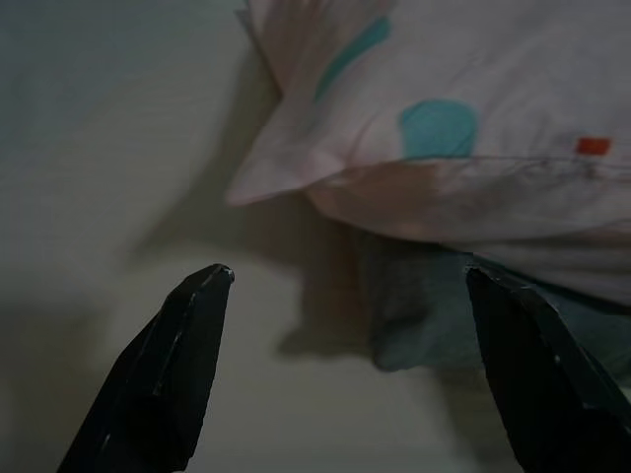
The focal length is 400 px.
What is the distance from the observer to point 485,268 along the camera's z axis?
0.11m

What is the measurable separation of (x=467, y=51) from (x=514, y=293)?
13.5 cm

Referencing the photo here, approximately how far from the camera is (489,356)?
96 millimetres

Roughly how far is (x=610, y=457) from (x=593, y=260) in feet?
0.55

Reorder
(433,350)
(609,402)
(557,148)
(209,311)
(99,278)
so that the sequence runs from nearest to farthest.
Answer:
(609,402) < (209,311) < (557,148) < (433,350) < (99,278)

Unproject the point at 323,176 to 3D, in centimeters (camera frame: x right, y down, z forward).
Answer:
(0.2, -2.4, 16.7)

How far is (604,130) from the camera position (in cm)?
16.3

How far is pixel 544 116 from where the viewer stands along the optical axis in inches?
6.40

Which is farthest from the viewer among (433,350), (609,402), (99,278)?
(99,278)

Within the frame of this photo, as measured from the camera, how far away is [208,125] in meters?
0.44

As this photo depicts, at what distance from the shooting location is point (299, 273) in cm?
38.1

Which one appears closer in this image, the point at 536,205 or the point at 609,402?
the point at 609,402

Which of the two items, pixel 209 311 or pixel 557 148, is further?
pixel 557 148

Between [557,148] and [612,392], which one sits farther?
[557,148]

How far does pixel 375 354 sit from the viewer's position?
0.855ft

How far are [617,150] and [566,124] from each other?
0.074 feet

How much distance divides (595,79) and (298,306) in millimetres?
271

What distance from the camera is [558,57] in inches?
7.06

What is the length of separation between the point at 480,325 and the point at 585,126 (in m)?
0.11

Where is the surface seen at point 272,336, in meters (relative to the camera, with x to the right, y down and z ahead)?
(-0.040, 0.087, 0.346)

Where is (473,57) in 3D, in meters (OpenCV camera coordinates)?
(0.069, -0.079, 0.178)

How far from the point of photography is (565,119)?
163mm
